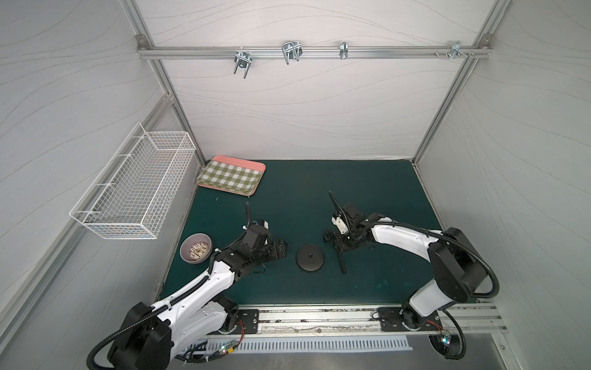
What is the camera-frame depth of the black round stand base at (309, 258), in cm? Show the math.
True size: about 11.6 cm
Edges: (294, 258), (324, 258)
Size in the image = 324 - 294 = 30 px
Focal length: about 230 px
Depth = focal length * true size / size in the image = 230 * 11.6 / 30 = 88.9 cm
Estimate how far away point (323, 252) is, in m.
0.902
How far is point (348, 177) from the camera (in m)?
1.178
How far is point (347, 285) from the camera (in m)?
0.839
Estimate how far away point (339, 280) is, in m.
0.859
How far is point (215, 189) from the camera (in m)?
1.112
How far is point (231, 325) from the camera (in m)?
0.677
